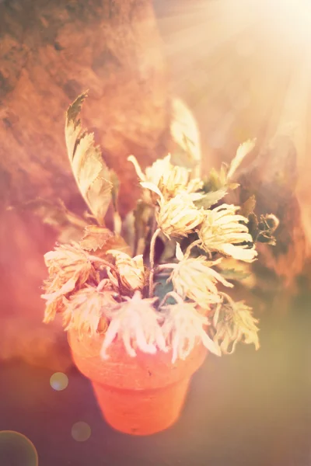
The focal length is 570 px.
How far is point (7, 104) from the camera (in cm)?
42.7
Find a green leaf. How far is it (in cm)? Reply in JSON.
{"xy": [87, 162], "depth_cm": 41.1}
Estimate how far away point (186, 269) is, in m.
0.387
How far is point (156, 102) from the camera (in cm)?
42.4
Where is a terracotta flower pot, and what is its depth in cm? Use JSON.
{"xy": [135, 384], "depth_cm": 40.3}
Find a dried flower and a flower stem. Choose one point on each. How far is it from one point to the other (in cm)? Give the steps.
Dried flower: pixel (65, 276), depth ~ 39.4 cm
Flower stem: pixel (152, 259), depth ~ 41.0 cm
Difference across the image ~ 6.1 cm
Depth difference = 41.0 - 39.4 = 1.6 cm
Distance = sqrt(difference across the image**2 + depth difference**2) = sqrt(6.1**2 + 1.6**2) = 6.3 cm
